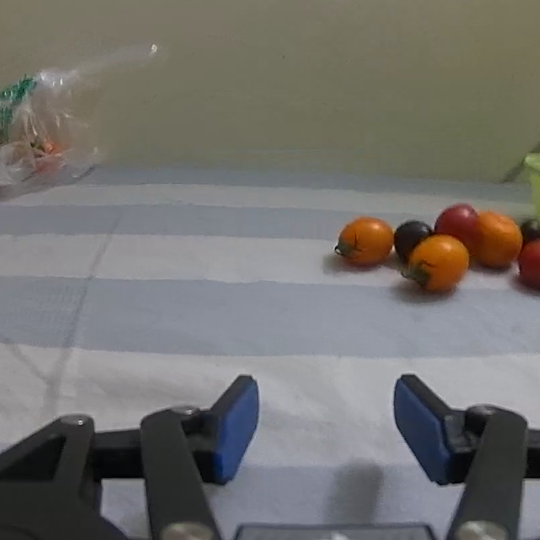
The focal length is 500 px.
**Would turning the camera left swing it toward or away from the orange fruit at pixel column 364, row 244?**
away from

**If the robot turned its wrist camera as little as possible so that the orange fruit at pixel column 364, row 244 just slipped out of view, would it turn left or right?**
left

